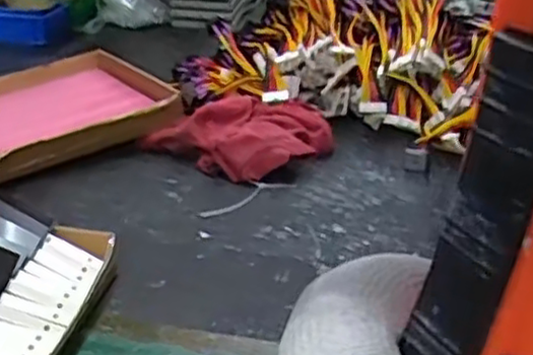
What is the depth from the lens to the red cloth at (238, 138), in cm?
103.3
